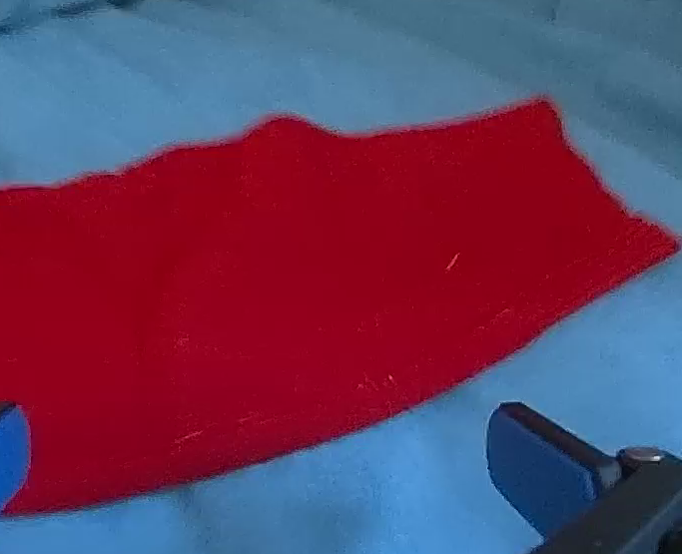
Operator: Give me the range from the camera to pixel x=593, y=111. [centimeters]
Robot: 26.8 cm
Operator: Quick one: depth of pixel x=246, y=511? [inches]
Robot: 6.7 in
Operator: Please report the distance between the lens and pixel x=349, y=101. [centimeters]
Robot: 27.1 cm
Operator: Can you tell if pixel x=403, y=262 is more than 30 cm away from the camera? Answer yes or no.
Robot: No
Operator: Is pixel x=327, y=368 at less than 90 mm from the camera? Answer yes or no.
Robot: No
